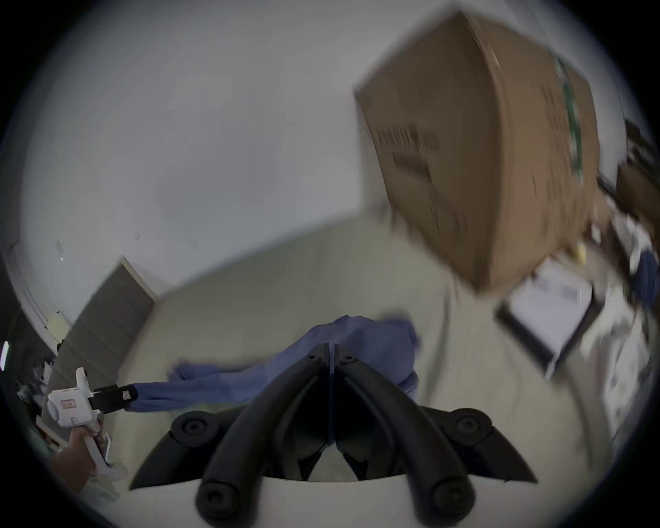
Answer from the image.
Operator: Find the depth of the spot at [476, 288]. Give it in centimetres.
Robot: I'd say 31.1 centimetres.
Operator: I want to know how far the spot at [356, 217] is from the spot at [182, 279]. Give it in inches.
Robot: Around 39.7 inches, point to point.
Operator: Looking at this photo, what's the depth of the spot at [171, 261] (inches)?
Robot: About 33.2 inches from the camera.
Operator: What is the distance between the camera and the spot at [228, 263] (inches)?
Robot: 33.7 inches from the camera.
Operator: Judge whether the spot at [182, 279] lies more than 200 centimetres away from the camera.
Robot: no
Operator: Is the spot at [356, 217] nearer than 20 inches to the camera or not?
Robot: no
